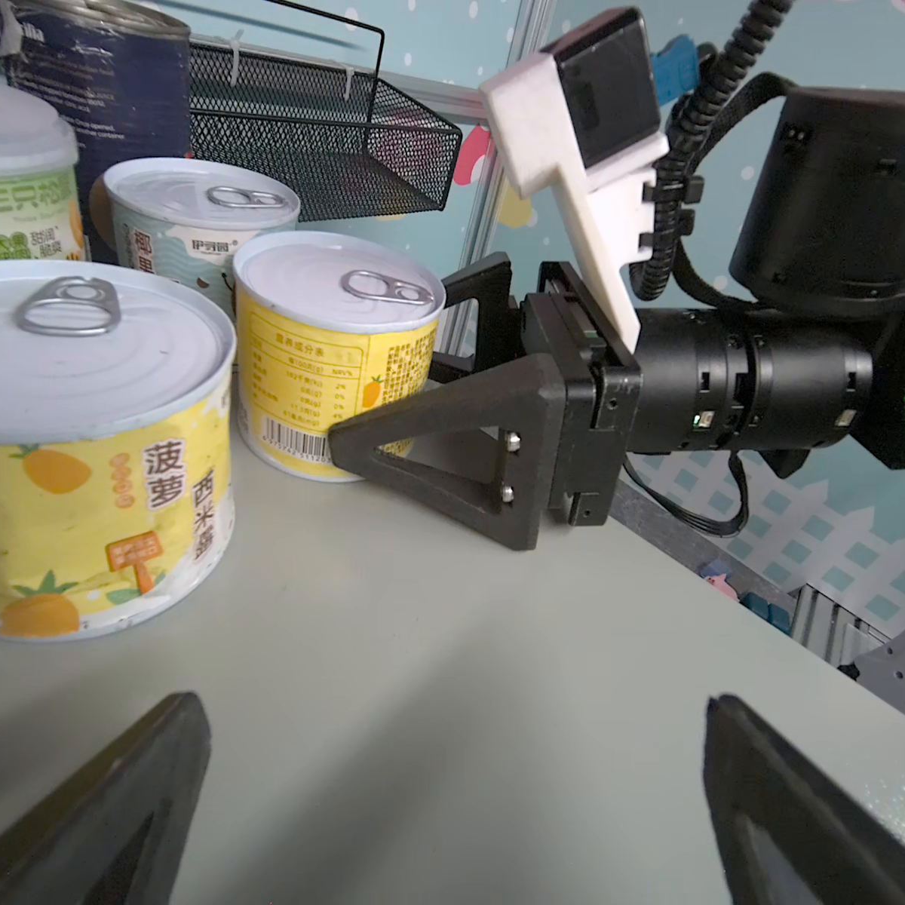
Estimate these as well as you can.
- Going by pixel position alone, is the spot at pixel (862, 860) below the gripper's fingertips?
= yes
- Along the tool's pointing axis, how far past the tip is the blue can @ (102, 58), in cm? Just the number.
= 19.0
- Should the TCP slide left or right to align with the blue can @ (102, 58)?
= left
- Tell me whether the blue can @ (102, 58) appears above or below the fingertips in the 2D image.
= above
